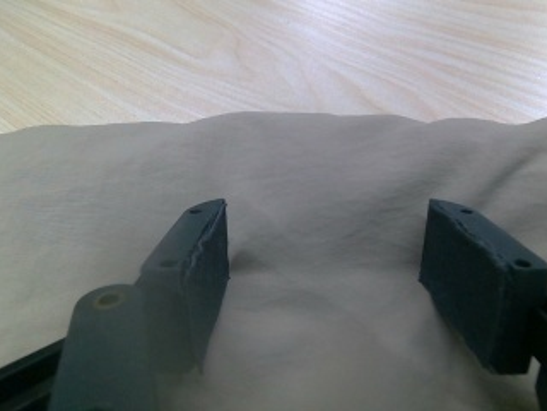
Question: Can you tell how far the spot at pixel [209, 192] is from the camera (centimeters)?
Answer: 14.5 centimeters, roughly.

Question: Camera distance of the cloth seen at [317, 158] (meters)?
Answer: Roughly 0.150 meters from the viewpoint.

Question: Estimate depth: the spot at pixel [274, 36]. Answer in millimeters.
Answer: Close to 200 millimeters.

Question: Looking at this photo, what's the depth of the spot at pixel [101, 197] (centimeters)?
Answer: Looks like 15.0 centimeters.

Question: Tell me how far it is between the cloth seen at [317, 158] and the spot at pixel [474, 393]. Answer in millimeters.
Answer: ~95 millimeters

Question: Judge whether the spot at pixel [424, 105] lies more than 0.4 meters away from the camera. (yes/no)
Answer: no

